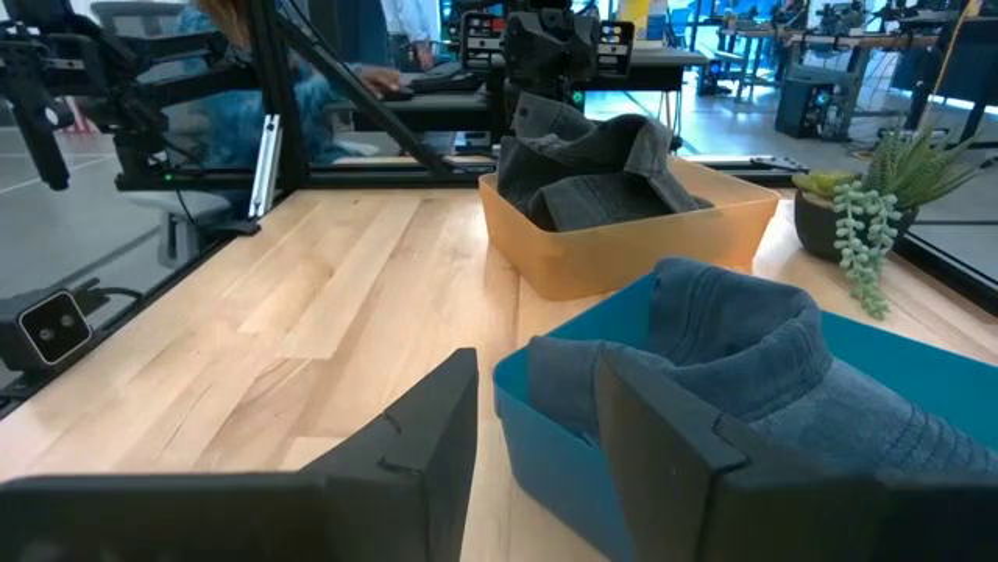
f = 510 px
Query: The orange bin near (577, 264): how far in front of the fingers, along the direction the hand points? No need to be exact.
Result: 31 centimeters
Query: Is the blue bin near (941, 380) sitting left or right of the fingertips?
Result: Right
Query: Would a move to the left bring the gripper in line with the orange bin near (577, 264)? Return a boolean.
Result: False
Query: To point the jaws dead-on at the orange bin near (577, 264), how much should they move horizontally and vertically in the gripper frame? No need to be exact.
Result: Right: 6 centimeters / down: 8 centimeters
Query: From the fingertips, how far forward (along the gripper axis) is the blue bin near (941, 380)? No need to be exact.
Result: 13 centimeters
